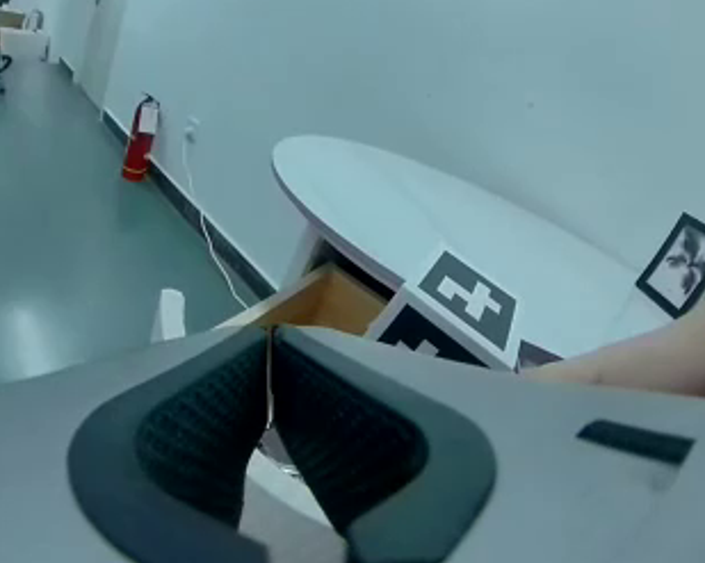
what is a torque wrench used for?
it's used to tighten bolts or nuts to a specific torque.
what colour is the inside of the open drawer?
it's a light brown, wooden colour.
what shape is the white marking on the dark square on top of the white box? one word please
cross
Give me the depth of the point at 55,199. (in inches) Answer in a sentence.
From the look of it, the point at 55,199 is 46.9 inches from the camera.
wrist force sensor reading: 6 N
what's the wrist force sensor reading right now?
6 newtons
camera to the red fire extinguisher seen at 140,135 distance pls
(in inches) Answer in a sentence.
The red fire extinguisher seen at 140,135 is at a depth of 55.7 inches.
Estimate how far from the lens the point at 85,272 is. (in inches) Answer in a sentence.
The range from the camera to the point at 85,272 is 41.0 inches.
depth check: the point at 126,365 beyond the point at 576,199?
No.
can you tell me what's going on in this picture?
a gripper is pointed toward a white table with an open drawer, a box with black and white markers on it and a framed picture, with someone's arm at the right and a fire extinguisher by the wall.
